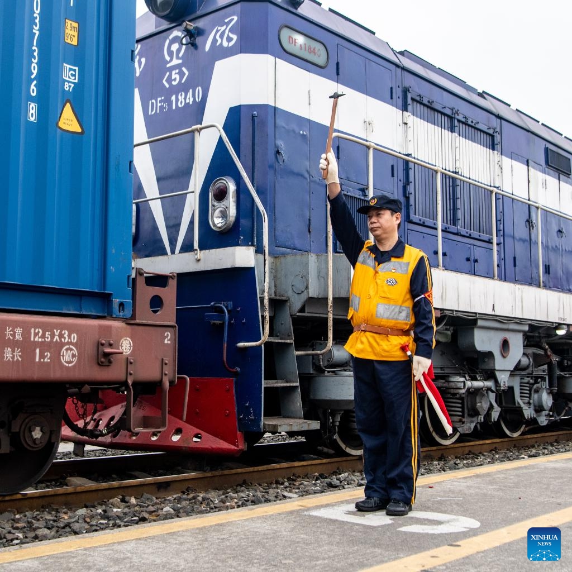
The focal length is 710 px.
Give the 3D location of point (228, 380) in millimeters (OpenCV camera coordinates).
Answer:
(-385, 636, 4805)

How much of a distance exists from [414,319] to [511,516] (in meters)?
1.05

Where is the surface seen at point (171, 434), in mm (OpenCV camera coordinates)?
(-765, 992, 4766)

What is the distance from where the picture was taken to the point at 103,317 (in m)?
3.98

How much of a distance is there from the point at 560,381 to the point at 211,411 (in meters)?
5.02

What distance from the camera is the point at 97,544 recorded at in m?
2.84

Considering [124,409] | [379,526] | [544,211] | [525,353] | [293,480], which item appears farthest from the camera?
[544,211]

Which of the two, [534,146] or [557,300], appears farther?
[534,146]

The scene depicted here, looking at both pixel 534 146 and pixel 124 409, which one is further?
pixel 534 146

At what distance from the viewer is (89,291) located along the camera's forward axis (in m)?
3.88

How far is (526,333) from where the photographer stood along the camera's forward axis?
24.9 feet

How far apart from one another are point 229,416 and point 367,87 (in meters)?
3.39

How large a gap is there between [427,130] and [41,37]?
14.6 ft

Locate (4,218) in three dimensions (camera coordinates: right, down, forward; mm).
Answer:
(-1401, -335, 3562)

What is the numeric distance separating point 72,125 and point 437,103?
179 inches

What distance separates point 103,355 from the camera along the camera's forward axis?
3.73 meters

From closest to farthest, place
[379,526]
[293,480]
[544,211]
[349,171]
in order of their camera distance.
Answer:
[379,526], [293,480], [349,171], [544,211]

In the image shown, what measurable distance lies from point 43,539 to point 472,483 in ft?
8.20

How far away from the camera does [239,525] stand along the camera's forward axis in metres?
3.18

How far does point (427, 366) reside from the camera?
3471 mm

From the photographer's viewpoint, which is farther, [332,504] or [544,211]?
[544,211]

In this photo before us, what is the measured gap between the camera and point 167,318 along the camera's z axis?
13.9 ft

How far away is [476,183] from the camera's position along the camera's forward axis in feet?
22.2
